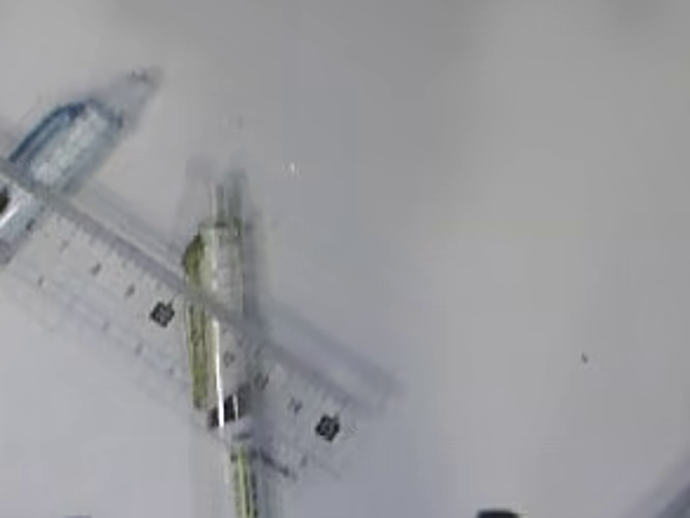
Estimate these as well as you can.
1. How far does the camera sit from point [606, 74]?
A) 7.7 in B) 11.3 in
B
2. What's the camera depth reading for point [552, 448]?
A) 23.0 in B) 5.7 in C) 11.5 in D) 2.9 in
C
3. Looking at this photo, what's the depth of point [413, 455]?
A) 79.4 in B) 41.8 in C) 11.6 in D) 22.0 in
C
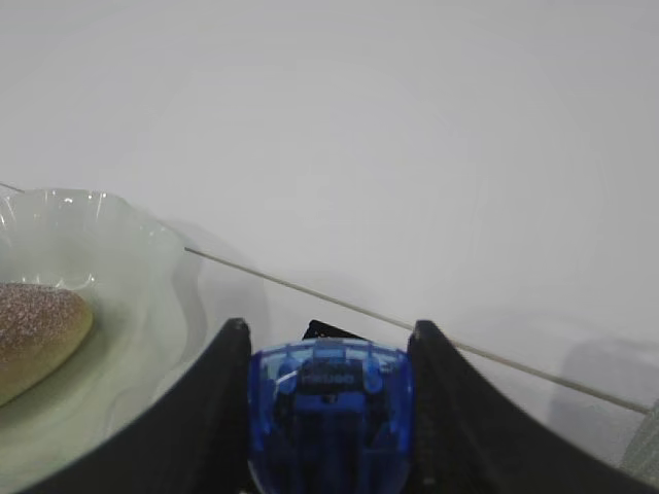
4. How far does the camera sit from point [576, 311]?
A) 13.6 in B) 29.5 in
A
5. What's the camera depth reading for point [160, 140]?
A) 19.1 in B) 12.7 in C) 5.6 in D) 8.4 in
A
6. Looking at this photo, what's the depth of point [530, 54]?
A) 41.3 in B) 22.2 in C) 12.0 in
B
